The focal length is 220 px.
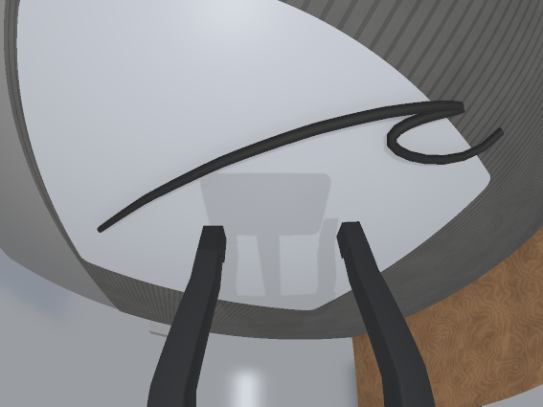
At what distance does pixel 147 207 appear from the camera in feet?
0.479

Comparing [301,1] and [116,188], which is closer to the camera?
[301,1]

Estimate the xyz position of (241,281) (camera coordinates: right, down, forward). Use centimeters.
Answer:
(-3.3, 8.8, 23.7)

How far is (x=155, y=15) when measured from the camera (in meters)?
0.060

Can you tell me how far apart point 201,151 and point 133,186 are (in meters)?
0.061

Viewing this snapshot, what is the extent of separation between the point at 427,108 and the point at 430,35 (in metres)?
0.038

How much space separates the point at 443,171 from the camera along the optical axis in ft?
0.403

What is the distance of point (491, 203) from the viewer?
14.9 cm

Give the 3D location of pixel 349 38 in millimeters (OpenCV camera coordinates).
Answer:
(33, -70, 71)

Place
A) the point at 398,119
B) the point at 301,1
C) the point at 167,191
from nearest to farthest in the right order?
1. the point at 301,1
2. the point at 398,119
3. the point at 167,191

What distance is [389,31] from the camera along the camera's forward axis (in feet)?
0.217

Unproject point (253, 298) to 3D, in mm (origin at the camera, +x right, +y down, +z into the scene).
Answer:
(-24, 129, 282)

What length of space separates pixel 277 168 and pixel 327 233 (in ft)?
0.249

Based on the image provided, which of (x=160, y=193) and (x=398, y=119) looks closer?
(x=398, y=119)

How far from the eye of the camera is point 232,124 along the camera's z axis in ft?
0.337

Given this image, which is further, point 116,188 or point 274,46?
point 116,188

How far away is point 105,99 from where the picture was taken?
84 millimetres

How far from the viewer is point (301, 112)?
3.89 inches

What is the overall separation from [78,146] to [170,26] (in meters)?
0.100

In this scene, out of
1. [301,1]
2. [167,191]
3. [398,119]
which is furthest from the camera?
[167,191]

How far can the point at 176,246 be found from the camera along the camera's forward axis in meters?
0.185

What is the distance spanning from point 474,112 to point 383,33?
8.2 centimetres

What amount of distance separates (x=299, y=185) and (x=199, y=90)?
7.8 centimetres
